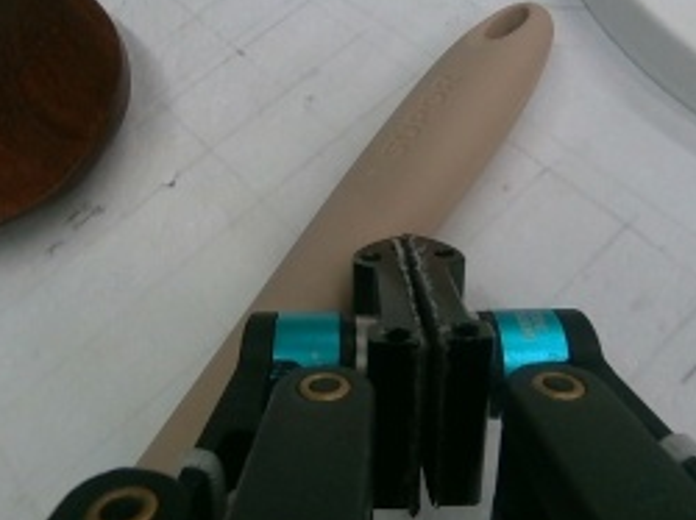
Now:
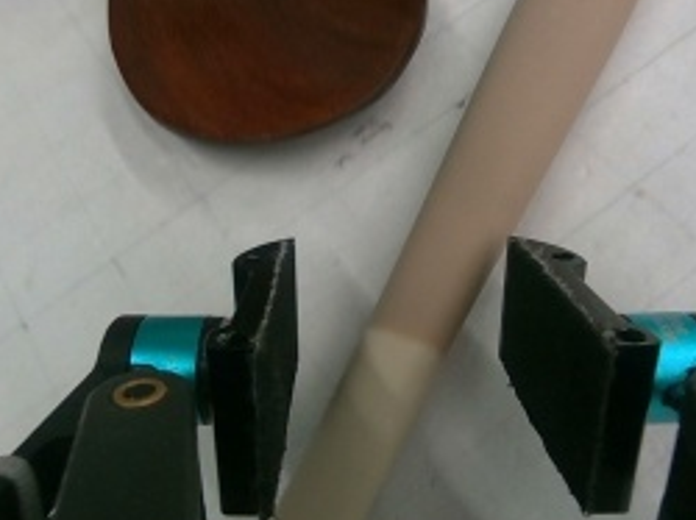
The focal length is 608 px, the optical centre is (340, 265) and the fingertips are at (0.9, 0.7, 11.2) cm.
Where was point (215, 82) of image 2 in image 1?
out of view
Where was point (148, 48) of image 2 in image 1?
out of view
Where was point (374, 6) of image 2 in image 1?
[79, 93]
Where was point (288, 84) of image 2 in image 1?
out of view
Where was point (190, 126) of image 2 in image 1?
out of view
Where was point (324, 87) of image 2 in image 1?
[24, 178]
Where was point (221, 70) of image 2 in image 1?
out of view
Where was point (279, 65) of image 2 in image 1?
out of view
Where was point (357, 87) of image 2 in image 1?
[48, 178]
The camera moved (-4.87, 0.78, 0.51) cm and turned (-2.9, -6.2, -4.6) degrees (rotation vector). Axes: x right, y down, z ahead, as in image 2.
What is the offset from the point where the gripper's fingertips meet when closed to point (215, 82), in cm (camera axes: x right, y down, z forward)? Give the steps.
In image 1: out of view, so can't triangulate
Depth ≈ 13.8 cm
Right of the camera = (x - centre x) · depth / focal length = (215 - 340) · 13.8 / 608 = -2.8 cm
Down from the camera = (y - centre y) · depth / focal length = (82 - 265) · 13.8 / 608 = -4.2 cm
From the fingertips = (right, down, depth) - fingertips = (-2.8, -4.2, 13.8) - (0.9, 0.7, 11.2) = (-3.7, -4.9, 2.6) cm
Between the fingers? no
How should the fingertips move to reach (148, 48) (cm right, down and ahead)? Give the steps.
In image 1: out of view, so can't triangulate
Depth ≈ 14.4 cm
Right of the camera = (x - centre x) · depth / focal length = (148 - 340) · 14.4 / 608 = -4.5 cm
Down from the camera = (y - centre y) · depth / focal length = (48 - 265) · 14.4 / 608 = -5.1 cm
From the fingertips = (right, down, depth) - fingertips = (-4.5, -5.1, 14.4) - (0.9, 0.7, 11.2) = (-5.4, -5.8, 3.2) cm
Between the fingers? no
